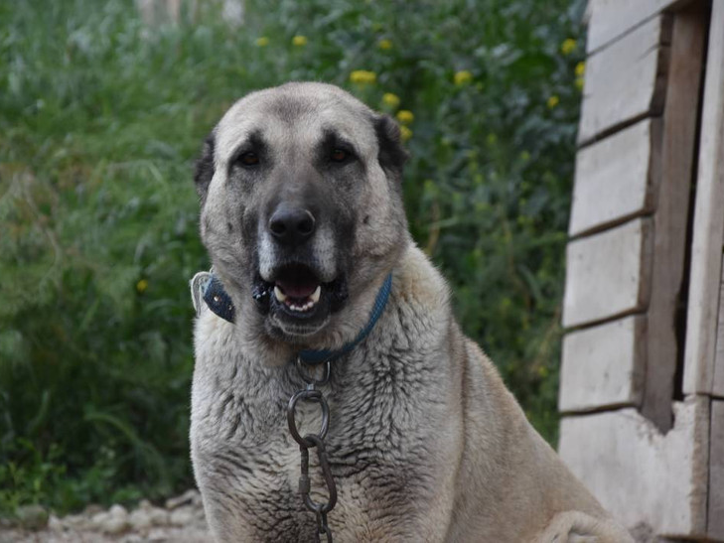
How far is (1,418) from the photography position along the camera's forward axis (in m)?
4.54

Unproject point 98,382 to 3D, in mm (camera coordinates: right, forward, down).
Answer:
(-1194, 4763, 505)

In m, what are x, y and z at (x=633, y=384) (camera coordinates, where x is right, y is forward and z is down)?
(0.96, 3.76, 0.40)

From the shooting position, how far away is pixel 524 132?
532 cm

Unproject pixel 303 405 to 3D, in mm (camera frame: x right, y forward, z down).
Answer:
(-146, 2621, 334)

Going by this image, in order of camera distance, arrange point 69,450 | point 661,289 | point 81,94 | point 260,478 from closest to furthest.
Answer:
point 260,478 < point 661,289 < point 69,450 < point 81,94

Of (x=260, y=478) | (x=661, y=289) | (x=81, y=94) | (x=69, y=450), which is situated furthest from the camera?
(x=81, y=94)

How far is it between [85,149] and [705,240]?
123 inches

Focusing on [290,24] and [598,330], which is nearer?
[598,330]

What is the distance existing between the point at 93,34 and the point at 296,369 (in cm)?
499

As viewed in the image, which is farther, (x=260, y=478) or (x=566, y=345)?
(x=566, y=345)

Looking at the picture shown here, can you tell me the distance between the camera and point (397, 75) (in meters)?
5.81

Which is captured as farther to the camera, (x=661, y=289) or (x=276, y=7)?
(x=276, y=7)

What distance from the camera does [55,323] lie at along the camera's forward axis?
4569 millimetres

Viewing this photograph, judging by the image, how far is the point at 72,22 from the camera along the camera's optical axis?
7.23 meters

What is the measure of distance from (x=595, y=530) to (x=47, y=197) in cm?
296

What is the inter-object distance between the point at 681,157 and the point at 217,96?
328cm

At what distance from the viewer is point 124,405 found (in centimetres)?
480

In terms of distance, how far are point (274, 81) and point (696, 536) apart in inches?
149

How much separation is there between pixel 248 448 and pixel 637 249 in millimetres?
1839

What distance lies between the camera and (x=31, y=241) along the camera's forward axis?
15.0ft

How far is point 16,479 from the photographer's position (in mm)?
4295

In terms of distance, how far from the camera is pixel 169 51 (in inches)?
277
